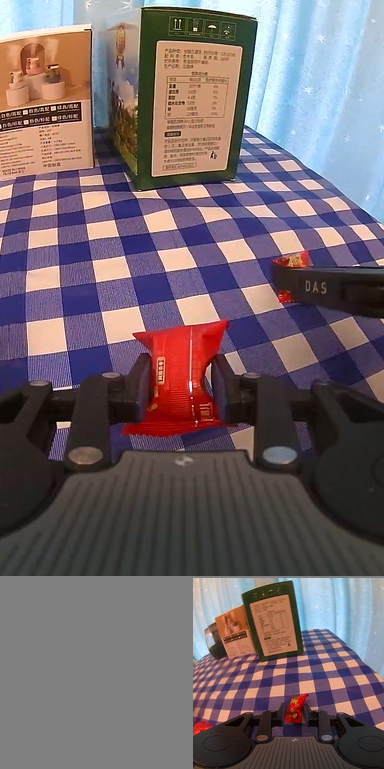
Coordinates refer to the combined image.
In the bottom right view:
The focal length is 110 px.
Between the small red candy at pixel (x=295, y=708) and the spot at pixel (x=263, y=630), how much farther out is the latter? Tell me briefly.
13 centimeters.
Between the spot at pixel (x=232, y=710) and the spot at pixel (x=211, y=634), how much farther out is the latter? Tell me briefly.
21 centimeters.
Between the spot at pixel (x=306, y=665) and the spot at pixel (x=252, y=666), how much farther out is the latter? Tell me briefly.
4 centimeters.
How far back from the lens is the blue curtain at pixel (x=353, y=607)? Tell me briefly.
About 41 centimeters.
Please tell me the depth of the spot at pixel (x=336, y=614) as seen from the camera. Answer in a sentence.
The camera is 46 centimeters from the spot at pixel (x=336, y=614).
